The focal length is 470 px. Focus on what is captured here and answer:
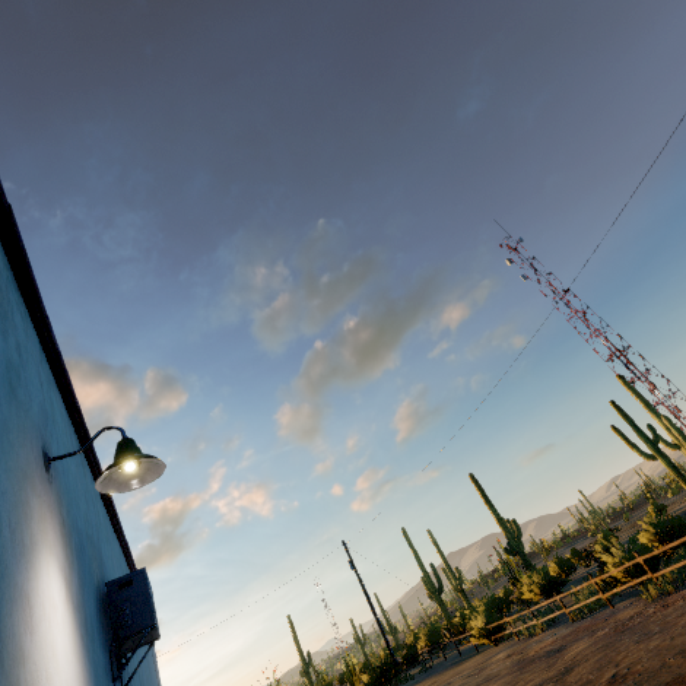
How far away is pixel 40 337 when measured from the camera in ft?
12.9

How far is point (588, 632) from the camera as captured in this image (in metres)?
13.4

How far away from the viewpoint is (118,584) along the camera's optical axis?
488 centimetres

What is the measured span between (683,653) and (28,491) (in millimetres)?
8465

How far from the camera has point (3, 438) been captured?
2367 mm

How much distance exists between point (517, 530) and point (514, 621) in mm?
10641

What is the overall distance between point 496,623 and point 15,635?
24.9m

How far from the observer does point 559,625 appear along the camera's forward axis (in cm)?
1845

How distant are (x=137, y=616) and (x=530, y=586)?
3294cm

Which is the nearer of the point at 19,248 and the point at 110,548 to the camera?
the point at 19,248

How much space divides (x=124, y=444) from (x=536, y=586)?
105 feet

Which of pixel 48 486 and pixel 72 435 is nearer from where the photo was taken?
pixel 48 486

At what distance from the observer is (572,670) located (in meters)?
9.57

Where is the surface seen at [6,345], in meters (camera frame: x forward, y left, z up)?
(2.78, 2.02, 0.01)

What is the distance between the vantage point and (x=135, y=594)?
486 cm

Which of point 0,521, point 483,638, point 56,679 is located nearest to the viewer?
point 0,521

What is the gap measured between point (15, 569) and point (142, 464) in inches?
51.1

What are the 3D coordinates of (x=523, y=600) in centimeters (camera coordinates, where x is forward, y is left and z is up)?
(3490, -1264, -1782)

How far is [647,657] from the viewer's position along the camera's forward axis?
7.65 m

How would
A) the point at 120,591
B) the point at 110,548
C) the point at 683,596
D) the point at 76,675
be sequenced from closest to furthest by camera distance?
1. the point at 76,675
2. the point at 120,591
3. the point at 110,548
4. the point at 683,596

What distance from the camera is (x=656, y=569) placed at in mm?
15776

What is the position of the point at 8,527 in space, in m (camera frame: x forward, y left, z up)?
(2.18, 1.53, -0.82)
